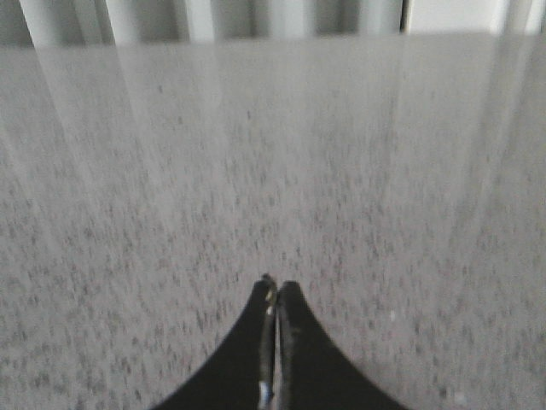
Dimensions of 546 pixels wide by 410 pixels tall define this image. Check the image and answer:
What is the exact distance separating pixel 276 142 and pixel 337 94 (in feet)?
0.374

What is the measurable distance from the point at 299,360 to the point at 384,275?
0.128m

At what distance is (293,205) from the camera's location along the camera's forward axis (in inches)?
9.67

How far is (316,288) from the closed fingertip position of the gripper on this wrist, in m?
0.075

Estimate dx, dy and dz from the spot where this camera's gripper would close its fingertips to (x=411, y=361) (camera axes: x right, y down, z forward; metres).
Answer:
(0.049, 0.029, 0.039)

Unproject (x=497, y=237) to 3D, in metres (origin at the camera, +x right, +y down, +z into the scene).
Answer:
(0.113, 0.021, 0.214)

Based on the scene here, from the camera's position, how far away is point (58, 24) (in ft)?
2.029

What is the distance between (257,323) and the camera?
8.9cm

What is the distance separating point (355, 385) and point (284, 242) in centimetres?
15.0

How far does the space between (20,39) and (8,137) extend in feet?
1.264

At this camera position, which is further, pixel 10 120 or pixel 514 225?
pixel 10 120

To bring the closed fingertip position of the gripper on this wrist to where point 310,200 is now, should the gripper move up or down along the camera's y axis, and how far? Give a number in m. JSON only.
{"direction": "up", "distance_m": 0.029}

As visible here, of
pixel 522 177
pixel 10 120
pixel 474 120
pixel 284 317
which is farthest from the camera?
pixel 10 120

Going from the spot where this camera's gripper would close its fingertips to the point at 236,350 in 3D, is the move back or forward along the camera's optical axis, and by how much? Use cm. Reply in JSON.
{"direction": "back", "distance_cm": 3.9}

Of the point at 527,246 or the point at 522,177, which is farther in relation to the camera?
the point at 522,177

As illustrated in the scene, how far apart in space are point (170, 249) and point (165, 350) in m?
0.062

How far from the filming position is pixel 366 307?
178 millimetres

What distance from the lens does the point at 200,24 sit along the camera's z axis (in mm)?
600

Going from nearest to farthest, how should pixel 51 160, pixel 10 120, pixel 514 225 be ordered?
pixel 514 225 → pixel 51 160 → pixel 10 120

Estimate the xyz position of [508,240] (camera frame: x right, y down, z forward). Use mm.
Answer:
(117, 22, 212)

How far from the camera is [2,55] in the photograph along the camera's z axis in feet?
1.891

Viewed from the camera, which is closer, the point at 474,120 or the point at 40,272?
the point at 40,272

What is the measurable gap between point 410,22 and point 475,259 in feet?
1.584

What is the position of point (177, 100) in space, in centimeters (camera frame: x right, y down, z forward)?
(-9.5, -9.2, 40.2)

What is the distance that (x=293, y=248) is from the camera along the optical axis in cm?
21.3

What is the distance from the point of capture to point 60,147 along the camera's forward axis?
32.4 centimetres

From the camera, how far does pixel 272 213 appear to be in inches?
9.41
